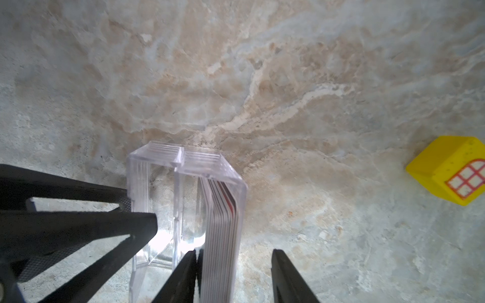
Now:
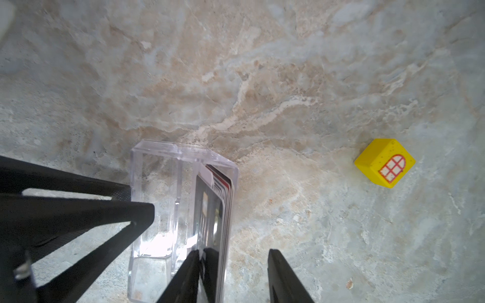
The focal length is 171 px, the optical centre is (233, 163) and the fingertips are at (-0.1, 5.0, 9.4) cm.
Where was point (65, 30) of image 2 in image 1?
[68, 31]
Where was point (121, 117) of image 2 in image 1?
[125, 119]
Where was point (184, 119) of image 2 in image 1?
[189, 118]
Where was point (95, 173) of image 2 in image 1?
[103, 178]
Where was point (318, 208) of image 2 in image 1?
[352, 225]
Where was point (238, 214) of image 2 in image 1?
[251, 227]
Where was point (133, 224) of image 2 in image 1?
[132, 238]
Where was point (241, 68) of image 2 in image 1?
[253, 54]
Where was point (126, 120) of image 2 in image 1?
[129, 123]
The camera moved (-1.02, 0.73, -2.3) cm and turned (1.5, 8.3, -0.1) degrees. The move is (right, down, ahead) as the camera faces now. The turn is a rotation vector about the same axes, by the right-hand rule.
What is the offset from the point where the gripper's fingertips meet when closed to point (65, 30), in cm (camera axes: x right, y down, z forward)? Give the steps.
In image 1: (68, 31)
Lens distortion: small
Without the rotation = (68, 31) rotated by (-1.5, -8.3, 0.1) degrees = (17, 16)
Parallax in x = 17 - 65 = -48 px
Pixels from centre = 17 - 233 = -216 px
Depth = (focal length · move right - pixels from centre · move ahead) / parallax = (171 · (-1.02) - (-216) · (-2.3)) / (-48) = (-174.42 - 496.8) / (-48) = -671.22 / (-48) = 14.0 cm
Right of the camera ≈ -13.8 cm
Down from the camera ≈ -10.3 cm
Offset = (right, down, depth) - fingertips = (-13.8, -10.3, 14.0) - (-0.1, 5.0, 9.4) = (-13.7, -15.3, 4.6) cm
Between the fingers? no
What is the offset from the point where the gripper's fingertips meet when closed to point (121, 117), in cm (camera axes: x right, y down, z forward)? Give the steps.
In image 1: (125, 119)
Lens distortion: small
Without the rotation = (125, 119) rotated by (-1.5, -8.3, 0.1) degrees = (88, 119)
Parallax in x = 88 - 121 = -33 px
Pixels from centre = 88 - 233 = -145 px
Depth = (focal length · move right - pixels from centre · move ahead) / parallax = (171 · (-1.02) - (-145) · (-2.3)) / (-33) = (-174.42 - 333.5) / (-33) = -507.92 / (-33) = 15.4 cm
Right of the camera ≈ -10.1 cm
Down from the camera ≈ -3.9 cm
Offset = (right, down, depth) - fingertips = (-10.1, -3.9, 15.4) - (-0.1, 5.0, 9.4) = (-10.0, -8.9, 6.0) cm
Between the fingers? no
